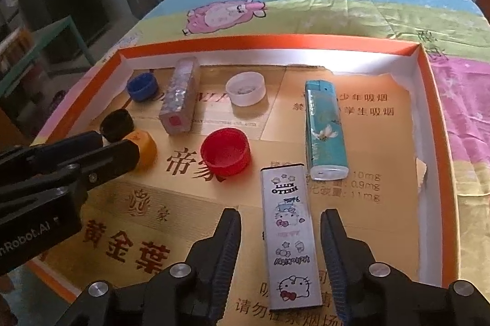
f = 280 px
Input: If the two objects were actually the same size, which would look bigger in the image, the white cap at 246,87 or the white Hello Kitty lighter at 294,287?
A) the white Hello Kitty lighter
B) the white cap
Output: A) the white Hello Kitty lighter
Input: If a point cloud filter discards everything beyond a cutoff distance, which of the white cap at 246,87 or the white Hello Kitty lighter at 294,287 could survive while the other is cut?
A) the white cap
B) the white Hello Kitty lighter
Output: B) the white Hello Kitty lighter
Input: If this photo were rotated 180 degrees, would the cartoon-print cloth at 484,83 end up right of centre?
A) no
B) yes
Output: A) no
